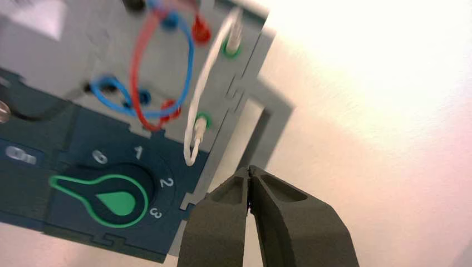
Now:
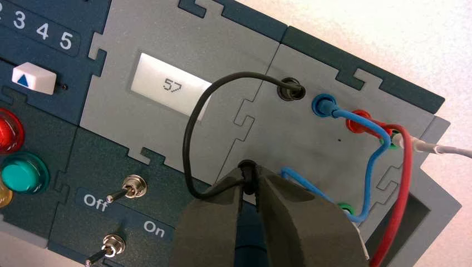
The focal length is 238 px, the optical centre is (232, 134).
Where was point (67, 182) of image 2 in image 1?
out of view
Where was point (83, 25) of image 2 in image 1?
out of view
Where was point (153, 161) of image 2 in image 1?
[14, 81]
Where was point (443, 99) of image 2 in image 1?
[264, 18]
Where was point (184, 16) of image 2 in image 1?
out of view
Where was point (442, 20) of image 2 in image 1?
out of view
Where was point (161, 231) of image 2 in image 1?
[32, 155]
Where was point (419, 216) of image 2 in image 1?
[264, 121]
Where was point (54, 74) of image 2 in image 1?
out of view
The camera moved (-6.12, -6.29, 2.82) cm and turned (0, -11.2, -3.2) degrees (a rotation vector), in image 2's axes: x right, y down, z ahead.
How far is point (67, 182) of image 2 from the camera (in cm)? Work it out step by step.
Same point in image 1: out of view, so can't triangulate
Depth by eye ≈ 17.0 cm
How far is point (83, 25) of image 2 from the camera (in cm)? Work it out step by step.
Same point in image 1: out of view, so can't triangulate
Depth by eye ≈ 14.3 cm
